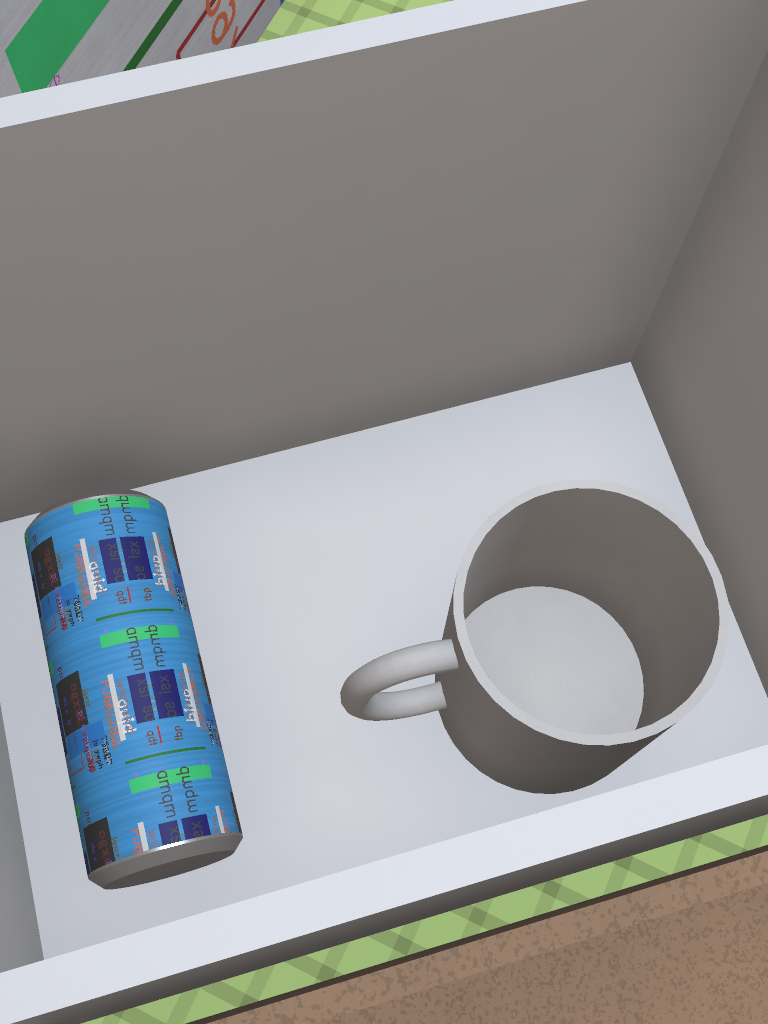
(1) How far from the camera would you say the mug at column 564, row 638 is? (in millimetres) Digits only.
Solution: 448
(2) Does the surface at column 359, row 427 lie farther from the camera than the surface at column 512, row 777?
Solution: yes
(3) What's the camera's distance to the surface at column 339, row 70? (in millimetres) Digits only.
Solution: 285
